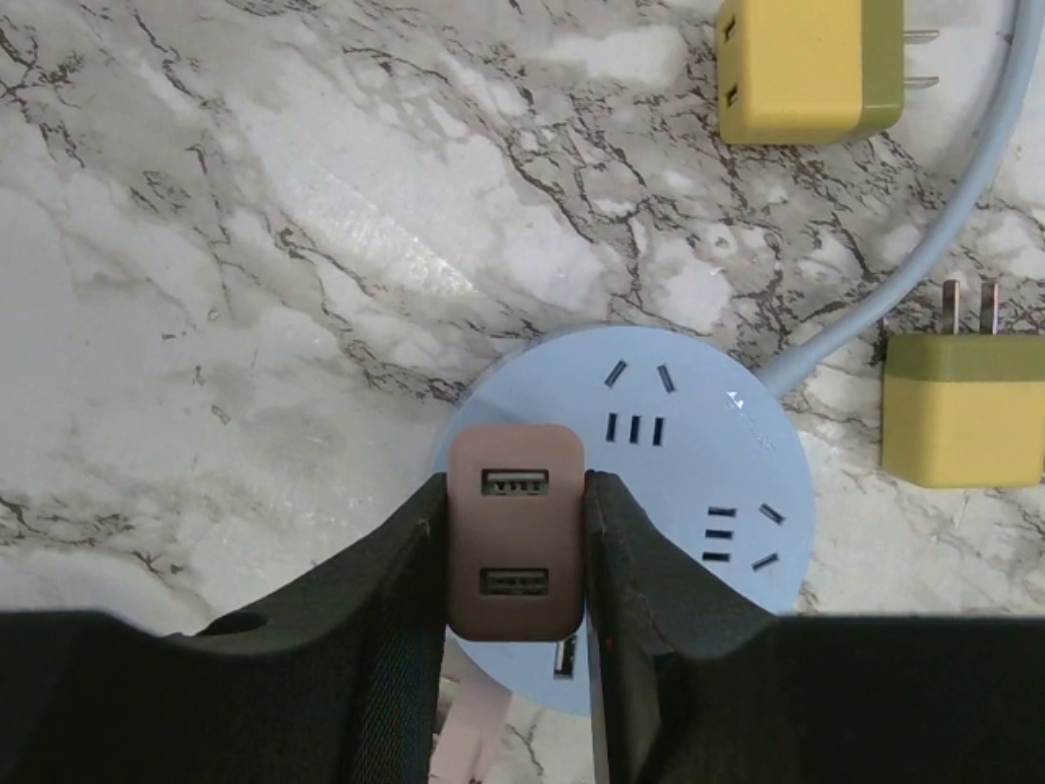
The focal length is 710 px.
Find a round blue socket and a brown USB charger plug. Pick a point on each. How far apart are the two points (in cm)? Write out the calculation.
Round blue socket: at (680, 425), depth ≈ 18.9 cm
Brown USB charger plug: at (516, 464), depth ≈ 12.9 cm
Difference in the image plane ≈ 4.1 cm
Depth difference = 18.9 - 12.9 = 6.0 cm
Total distance = √(difference in the image plane² + depth difference²) = √(4.1² + 6.0²) = 7.3 cm
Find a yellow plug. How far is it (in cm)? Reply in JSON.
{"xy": [969, 383], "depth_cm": 19.9}
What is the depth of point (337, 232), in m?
0.203
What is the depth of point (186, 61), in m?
0.194
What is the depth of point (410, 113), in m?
0.202
